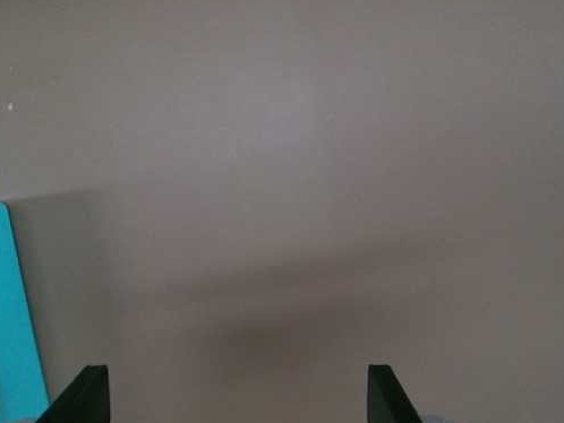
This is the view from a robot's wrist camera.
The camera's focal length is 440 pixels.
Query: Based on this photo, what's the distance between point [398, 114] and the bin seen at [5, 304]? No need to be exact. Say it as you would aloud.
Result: forty-eight centimetres
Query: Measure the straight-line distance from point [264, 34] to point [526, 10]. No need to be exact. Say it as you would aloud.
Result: twenty-nine centimetres
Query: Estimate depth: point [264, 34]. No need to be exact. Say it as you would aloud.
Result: forty-nine centimetres
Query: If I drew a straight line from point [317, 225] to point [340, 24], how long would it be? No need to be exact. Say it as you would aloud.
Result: twenty-three centimetres
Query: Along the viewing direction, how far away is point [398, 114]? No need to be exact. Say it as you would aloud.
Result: fifty centimetres
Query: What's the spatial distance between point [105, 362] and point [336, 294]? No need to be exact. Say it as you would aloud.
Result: twenty-nine centimetres
